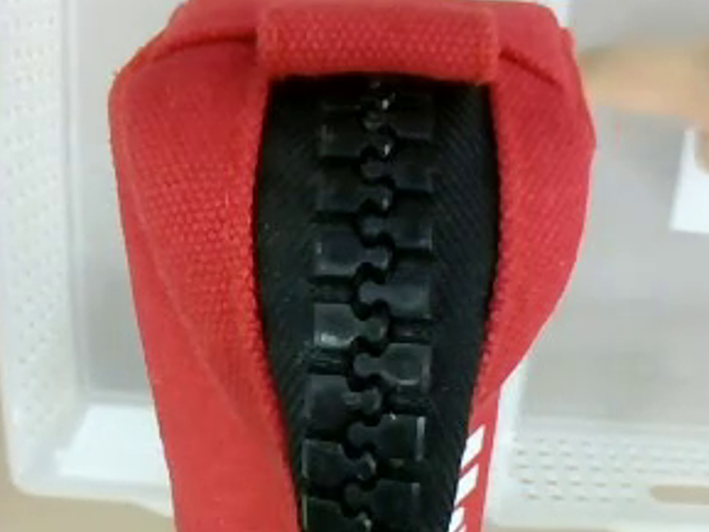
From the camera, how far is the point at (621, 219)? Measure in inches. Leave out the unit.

16.1

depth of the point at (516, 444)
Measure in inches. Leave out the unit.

16.7

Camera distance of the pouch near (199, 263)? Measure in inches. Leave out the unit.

3.8

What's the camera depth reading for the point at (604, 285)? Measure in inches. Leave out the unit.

16.4

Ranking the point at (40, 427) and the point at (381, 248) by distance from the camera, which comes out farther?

point at (40, 427)

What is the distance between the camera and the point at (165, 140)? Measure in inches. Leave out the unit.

3.9

